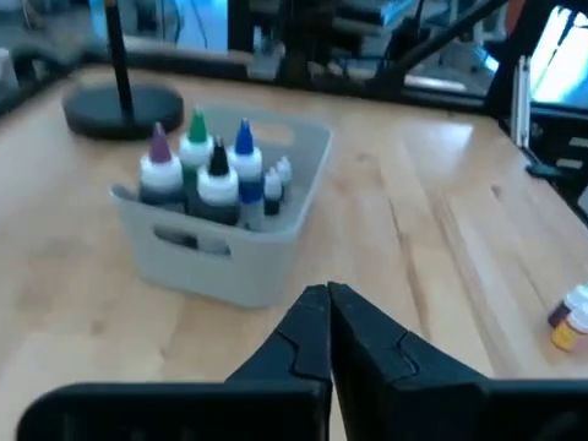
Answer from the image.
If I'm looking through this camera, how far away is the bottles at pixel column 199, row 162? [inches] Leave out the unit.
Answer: 11.6
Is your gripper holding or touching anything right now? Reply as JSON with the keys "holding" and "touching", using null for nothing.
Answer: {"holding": null, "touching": null}
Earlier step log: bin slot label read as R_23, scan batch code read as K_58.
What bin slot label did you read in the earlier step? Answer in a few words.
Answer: The label was R_23
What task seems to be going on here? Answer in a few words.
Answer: Sorting bottles into a bin
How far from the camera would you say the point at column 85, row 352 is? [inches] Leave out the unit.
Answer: 10.3
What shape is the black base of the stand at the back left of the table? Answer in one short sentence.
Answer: The base is a flat, round disc.
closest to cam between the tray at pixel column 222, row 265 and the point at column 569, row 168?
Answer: tray at pixel column 222, row 265
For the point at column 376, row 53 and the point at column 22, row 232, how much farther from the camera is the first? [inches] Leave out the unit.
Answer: 21.4
